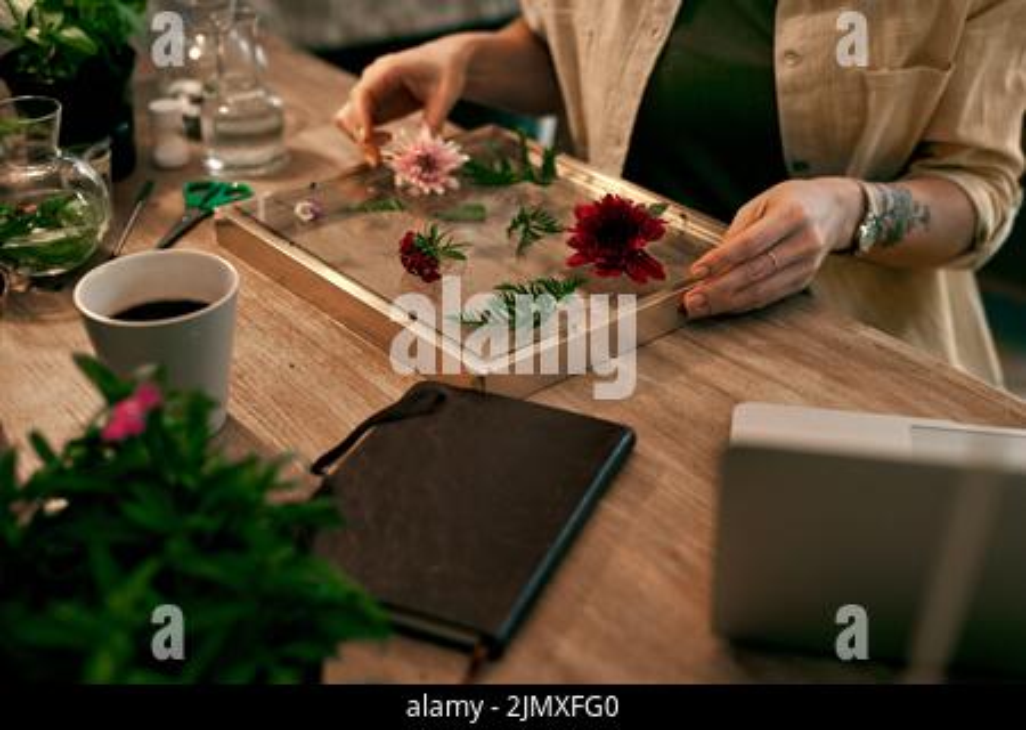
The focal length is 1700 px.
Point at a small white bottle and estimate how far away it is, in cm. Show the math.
Position in the image: (169, 133)
Edge pixels: (165, 99), (172, 167)
Size in the image = √((172 − 165)² + (167 − 99)²) = 68 px
Real size ≈ 5.5 cm
Depth = focal length × real size ÷ size in the image = 1700 × 5.5 ÷ 68 = 137.5 cm
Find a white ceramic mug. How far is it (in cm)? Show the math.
Position in the image: (174, 336)
Edge pixels: (90, 272), (231, 361)
Size in the image = √((231 − 90)² + (361 − 272)²) = 167 px
Real size ≈ 9.7 cm
Depth = focal length × real size ÷ size in the image = 1700 × 9.7 ÷ 167 = 98.7 cm
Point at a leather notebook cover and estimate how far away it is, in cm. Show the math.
Position in the image: (466, 507)
Edge pixels: (349, 573), (619, 425)
Size in the image = √((619 − 349)² + (573 − 425)²) = 308 px
Real size ≈ 17.1 cm
Depth = focal length × real size ÷ size in the image = 1700 × 17.1 ÷ 308 = 94.4 cm
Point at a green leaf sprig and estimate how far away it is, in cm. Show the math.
Position in the image: (523, 302)
Edge pixels: (461, 322), (584, 281)
Size in the image = √((584 − 461)² + (322 − 281)²) = 130 px
Real size ≈ 8.3 cm
Depth = focal length × real size ÷ size in the image = 1700 × 8.3 ÷ 130 = 108.5 cm
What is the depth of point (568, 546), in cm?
93.9
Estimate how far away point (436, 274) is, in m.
1.124
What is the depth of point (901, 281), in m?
1.383
